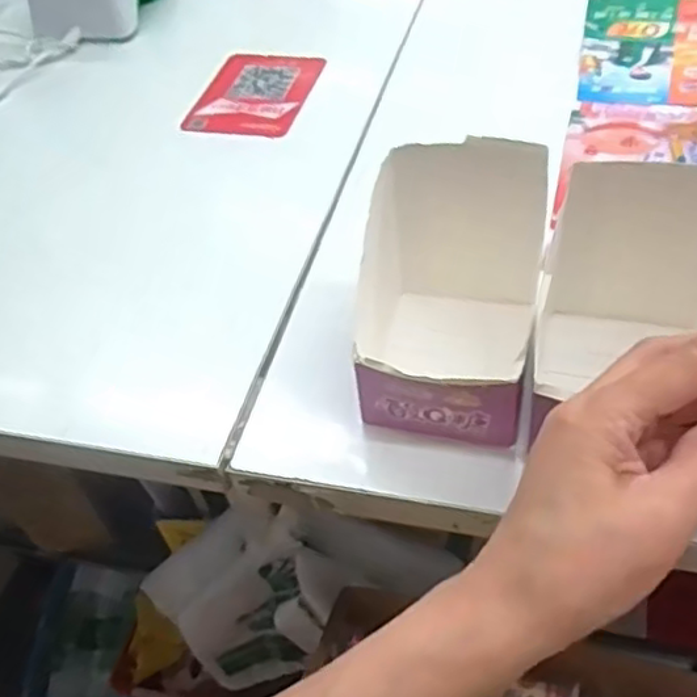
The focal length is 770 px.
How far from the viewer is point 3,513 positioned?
2.468ft

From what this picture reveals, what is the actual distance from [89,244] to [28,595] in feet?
2.512

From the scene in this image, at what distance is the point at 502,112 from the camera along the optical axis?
0.669 m

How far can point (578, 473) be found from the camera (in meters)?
0.257

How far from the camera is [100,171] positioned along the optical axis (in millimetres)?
619

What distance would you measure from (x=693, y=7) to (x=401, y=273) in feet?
1.431

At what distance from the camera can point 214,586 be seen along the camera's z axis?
2.013ft

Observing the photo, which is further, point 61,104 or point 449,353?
point 61,104

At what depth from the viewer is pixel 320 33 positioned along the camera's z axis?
71.1 centimetres

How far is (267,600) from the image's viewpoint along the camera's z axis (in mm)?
646

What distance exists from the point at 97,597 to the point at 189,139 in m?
0.778

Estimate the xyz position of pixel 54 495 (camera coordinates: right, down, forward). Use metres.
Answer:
(-0.270, 0.136, 0.719)

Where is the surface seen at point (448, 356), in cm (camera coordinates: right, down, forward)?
(5.9, 0.5, 44.9)

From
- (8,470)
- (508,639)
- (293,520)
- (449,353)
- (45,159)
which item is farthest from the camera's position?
(8,470)

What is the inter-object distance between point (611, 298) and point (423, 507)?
16.4cm

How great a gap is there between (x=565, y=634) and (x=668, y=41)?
0.571 meters

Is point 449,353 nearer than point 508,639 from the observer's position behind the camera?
No

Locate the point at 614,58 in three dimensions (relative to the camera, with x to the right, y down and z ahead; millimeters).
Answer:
(219, -238, 629)

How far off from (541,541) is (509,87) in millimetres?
539

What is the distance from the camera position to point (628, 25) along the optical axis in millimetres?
665

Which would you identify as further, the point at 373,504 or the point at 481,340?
the point at 481,340

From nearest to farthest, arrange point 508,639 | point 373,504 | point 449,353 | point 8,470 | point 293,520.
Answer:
point 508,639
point 373,504
point 449,353
point 293,520
point 8,470

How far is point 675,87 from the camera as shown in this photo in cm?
58.9
